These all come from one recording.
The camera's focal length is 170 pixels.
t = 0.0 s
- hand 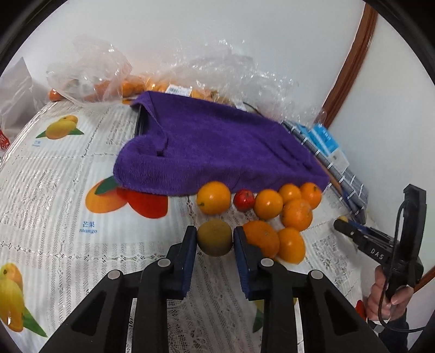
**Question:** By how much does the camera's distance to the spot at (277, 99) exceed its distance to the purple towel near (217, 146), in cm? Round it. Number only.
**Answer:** 22

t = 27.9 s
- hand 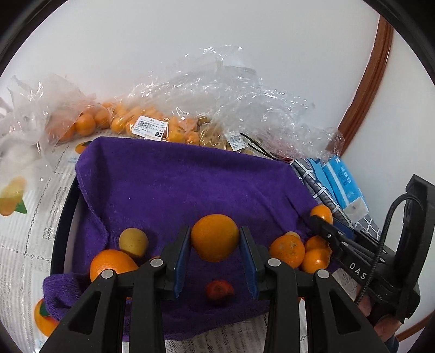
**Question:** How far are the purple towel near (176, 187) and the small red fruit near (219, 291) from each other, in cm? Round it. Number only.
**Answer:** 13

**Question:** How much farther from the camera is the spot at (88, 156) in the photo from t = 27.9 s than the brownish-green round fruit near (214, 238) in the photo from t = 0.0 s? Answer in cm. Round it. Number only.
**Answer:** 4

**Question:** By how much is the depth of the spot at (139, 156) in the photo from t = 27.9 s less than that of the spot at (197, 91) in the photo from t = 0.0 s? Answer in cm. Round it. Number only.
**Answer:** 14

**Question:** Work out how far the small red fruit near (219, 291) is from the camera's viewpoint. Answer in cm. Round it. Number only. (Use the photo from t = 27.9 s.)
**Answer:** 12

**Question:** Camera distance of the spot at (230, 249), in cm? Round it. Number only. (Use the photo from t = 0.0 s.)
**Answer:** 11

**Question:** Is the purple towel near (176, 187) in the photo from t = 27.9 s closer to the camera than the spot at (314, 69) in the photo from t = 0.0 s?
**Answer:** Yep.

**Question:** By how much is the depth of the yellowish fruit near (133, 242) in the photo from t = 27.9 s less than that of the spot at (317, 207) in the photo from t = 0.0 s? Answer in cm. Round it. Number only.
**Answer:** 13

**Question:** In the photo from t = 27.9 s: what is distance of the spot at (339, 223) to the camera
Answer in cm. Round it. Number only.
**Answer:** 17

